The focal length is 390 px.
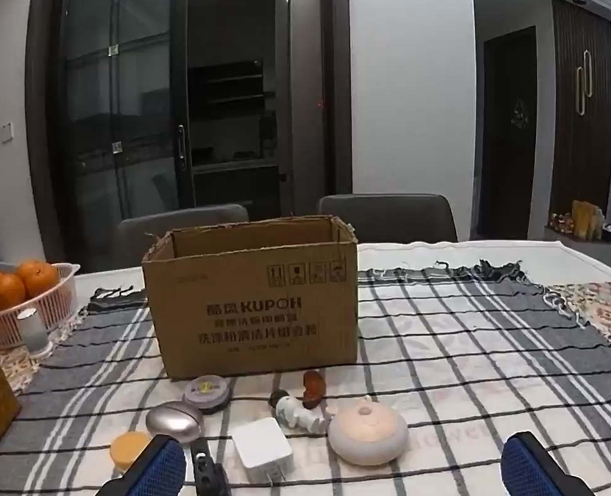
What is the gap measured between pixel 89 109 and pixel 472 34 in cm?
184.0

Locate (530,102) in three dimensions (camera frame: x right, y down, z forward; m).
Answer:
(1.850, -1.361, 2.743)

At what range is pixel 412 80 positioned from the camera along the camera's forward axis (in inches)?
62.26

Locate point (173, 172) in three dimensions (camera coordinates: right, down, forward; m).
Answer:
(-0.627, -0.378, 1.743)

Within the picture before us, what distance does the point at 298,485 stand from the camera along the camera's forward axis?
0.888ft

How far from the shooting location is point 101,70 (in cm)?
156.3

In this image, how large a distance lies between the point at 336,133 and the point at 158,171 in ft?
2.760

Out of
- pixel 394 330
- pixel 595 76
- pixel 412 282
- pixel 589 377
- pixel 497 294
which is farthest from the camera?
pixel 595 76

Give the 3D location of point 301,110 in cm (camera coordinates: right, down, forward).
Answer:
(-3.2, -68.5, 182.6)

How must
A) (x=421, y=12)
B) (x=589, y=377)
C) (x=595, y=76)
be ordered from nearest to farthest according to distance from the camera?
1. (x=589, y=377)
2. (x=421, y=12)
3. (x=595, y=76)

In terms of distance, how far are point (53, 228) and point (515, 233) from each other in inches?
137.98

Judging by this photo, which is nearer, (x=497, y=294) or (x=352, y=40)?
(x=497, y=294)

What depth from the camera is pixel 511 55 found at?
2890 millimetres

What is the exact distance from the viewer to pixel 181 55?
156.5cm

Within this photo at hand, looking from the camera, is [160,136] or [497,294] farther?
[160,136]

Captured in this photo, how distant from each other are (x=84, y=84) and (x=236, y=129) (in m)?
2.227

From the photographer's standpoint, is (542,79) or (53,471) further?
(542,79)

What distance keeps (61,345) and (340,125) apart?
141.1 centimetres

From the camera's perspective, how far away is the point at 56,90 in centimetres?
155.5

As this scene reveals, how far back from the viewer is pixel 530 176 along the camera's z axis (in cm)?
286.2

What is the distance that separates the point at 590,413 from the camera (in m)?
0.302

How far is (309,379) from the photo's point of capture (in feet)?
1.306

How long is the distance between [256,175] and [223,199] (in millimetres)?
393
